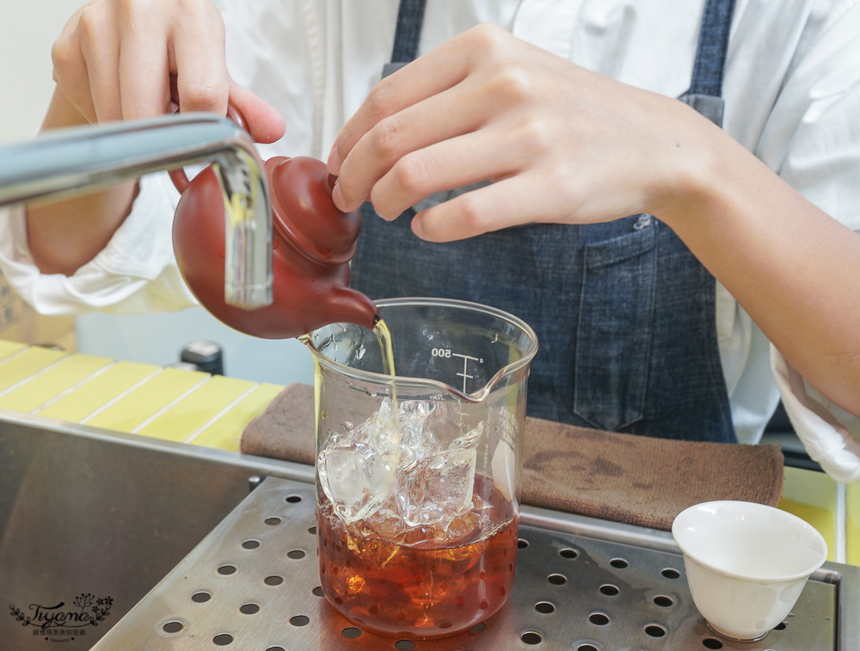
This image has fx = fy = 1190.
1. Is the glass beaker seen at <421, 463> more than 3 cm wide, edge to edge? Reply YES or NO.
YES.
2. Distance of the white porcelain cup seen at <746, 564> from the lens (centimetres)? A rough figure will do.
52 cm from the camera.
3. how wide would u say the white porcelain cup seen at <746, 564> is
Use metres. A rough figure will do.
It's about 0.06 m across.
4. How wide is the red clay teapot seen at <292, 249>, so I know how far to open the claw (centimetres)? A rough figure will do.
Around 10 cm across.
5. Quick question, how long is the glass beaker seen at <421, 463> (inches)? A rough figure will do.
I'd guess 5 in.
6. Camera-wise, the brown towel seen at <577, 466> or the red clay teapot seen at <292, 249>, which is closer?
The closer one is the red clay teapot.
